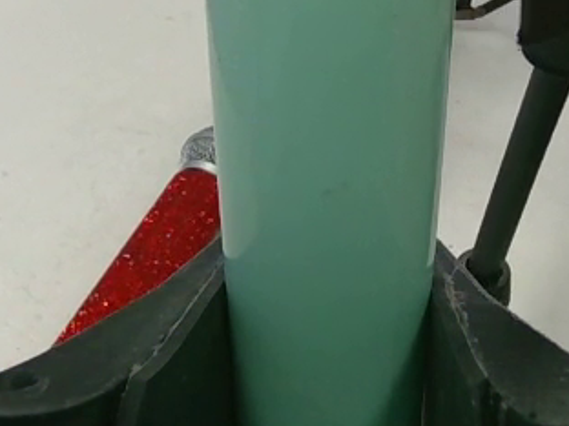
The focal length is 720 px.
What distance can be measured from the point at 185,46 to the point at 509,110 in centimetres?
26.6

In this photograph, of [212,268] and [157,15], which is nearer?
[212,268]

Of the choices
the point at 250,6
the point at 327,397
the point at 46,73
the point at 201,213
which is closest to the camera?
the point at 250,6

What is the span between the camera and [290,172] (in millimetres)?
93

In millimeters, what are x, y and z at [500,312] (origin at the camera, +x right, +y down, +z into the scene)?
(31, 14, 100)

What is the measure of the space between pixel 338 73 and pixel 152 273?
30.9 centimetres

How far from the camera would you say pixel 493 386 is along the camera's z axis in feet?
0.238

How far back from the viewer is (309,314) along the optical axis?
0.102m

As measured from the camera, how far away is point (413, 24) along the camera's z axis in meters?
0.086

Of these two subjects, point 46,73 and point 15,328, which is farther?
point 46,73

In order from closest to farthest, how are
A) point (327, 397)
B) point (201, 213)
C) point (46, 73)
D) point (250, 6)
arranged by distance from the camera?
point (250, 6), point (327, 397), point (201, 213), point (46, 73)

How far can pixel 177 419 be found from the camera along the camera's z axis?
9.0cm

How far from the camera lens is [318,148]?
90mm

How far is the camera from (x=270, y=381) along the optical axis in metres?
0.110

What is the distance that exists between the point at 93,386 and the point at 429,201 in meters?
0.051

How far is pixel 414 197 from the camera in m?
0.098

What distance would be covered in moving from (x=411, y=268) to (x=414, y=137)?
0.066 ft

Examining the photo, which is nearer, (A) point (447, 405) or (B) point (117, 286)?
(A) point (447, 405)

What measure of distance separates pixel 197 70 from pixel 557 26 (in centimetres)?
45.0

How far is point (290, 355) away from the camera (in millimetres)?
106

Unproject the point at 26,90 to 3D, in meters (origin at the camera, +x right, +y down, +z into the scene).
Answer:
(-0.187, -0.091, 0.539)

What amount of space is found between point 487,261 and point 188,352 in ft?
0.544

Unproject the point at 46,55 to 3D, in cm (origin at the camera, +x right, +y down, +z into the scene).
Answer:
(-18.4, -12.3, 56.9)
